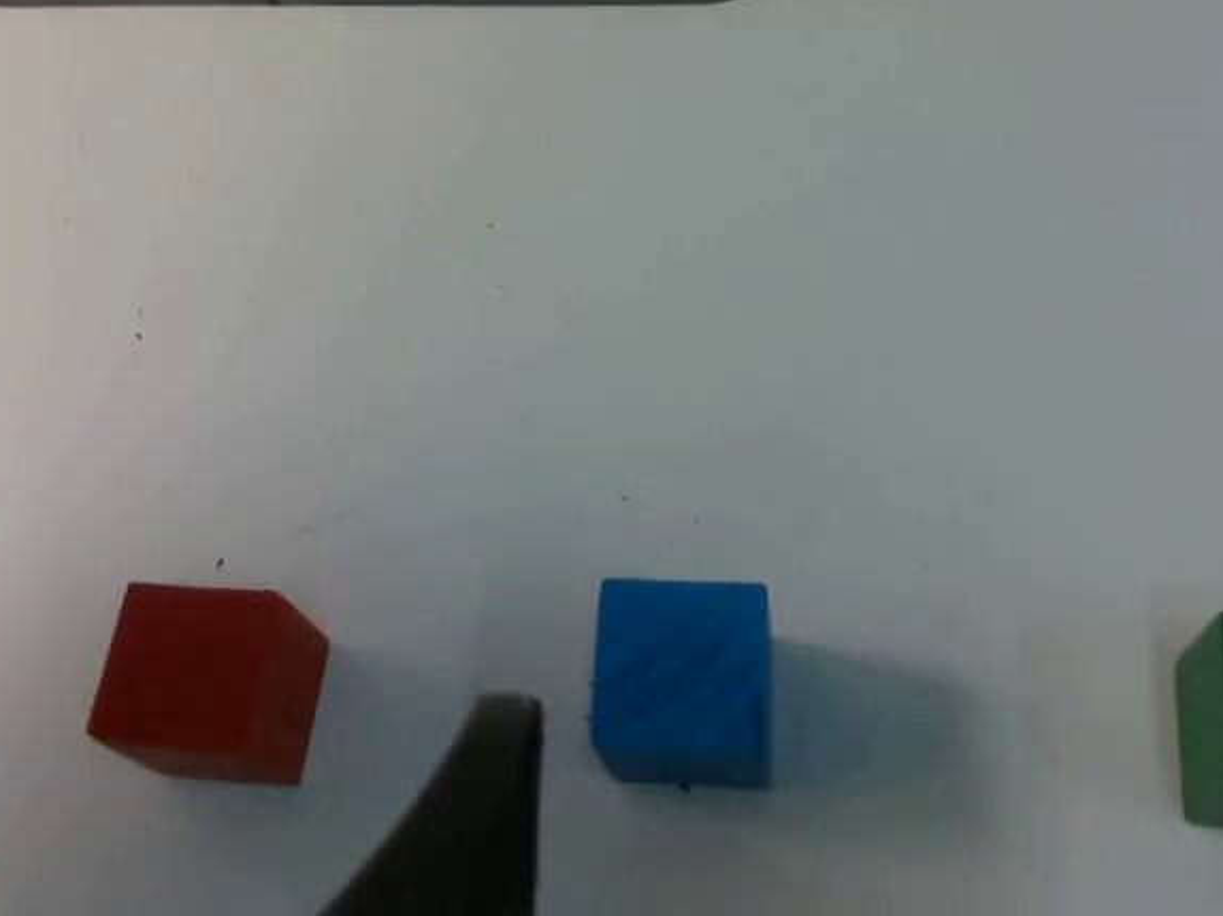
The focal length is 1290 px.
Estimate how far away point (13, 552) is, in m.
0.482
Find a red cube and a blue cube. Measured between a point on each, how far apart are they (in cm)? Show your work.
Red cube: pixel (212, 680), depth ≈ 39.0 cm
Blue cube: pixel (685, 648), depth ≈ 37.2 cm
Offset across the image ≈ 14.1 cm
Depth offset = 39.0 - 37.2 = 1.8 cm
Straight-line distance = sqrt(offset across the image^2 + depth offset^2) = sqrt(14.1^2 + 1.8^2) = 14.2 cm
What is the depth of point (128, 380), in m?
0.510
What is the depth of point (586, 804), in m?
0.407
